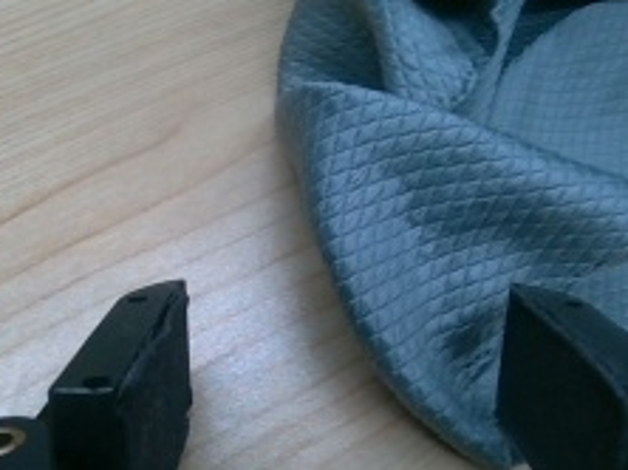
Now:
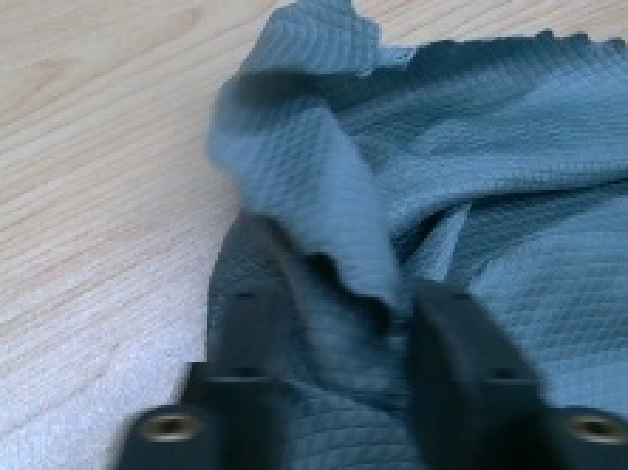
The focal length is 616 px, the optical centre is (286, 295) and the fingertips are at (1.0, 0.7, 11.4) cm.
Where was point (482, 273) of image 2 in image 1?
[535, 43]
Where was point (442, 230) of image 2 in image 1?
[504, 4]
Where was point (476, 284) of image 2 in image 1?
[536, 49]
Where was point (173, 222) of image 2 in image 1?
[236, 22]
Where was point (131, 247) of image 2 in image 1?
[199, 40]
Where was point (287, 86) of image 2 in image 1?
out of view
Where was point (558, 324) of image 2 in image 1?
[617, 89]
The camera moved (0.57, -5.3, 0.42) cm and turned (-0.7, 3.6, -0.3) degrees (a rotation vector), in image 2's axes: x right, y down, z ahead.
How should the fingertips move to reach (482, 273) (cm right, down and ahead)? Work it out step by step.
In image 1: (535, 43)
Lens distortion: small
With the camera's turn undone = (535, 43) rotated by (0.7, -3.6, 0.3) degrees = (493, 41)
Disparity in y = 41 − 273 = -232 px
Pixels from centre = 41 − 295 = -254 px
Depth = (focal length × move down − pixels from centre × move ahead) ÷ disparity = (616 × (-5.3) − (-254) × 0.42) ÷ (-232) = (-3264.8 − (-106.68)) ÷ (-232) = -3158.12 ÷ (-232) = 13.6 cm
Right of the camera = (x − centre x) × depth ÷ focal length = (482 − 286) × 13.6 ÷ 616 = 4.3 cm
Down from the camera = (y − centre y) × depth ÷ focal length = (273 − 295) × 13.6 ÷ 616 = -0.5 cm
From the fingertips = (right, down, depth) − fingertips = (4.3, -0.5, 13.6) − (1.0, 0.7, 11.4) = (3.3, -1.2, 2.2) cm
Would the fingertips close on that exact spot? no
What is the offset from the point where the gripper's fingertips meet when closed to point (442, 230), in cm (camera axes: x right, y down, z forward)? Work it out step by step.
In image 1: (504, 4)
Lens distortion: small
With the camera's turn undone = (504, 4) rotated by (0.7, -3.6, 0.3) degrees = (464, 2)
Disparity in y = 2 − 230 = -228 px
Pixels from centre = 2 − 295 = -293 px
Depth = (focal length × move down − pixels from centre × move ahead) ÷ disparity = (616 × (-5.3) − (-293) × 0.42) ÷ (-228) = (-3264.8 − (-123.06)) ÷ (-228) = -3141.74 ÷ (-228) = 13.8 cm
Right of the camera = (x − centre x) × depth ÷ focal length = (442 − 286) × 13.8 ÷ 616 = 3.5 cm
Down from the camera = (y − centre y) × depth ÷ focal length = (230 − 295) × 13.8 ÷ 616 = -1.5 cm
From the fingertips = (right, down, depth) − fingertips = (3.5, -1.5, 13.8) − (1.0, 0.7, 11.4) = (2.5, -2.2, 2.4) cm
Would the fingertips close on that exact spot? no
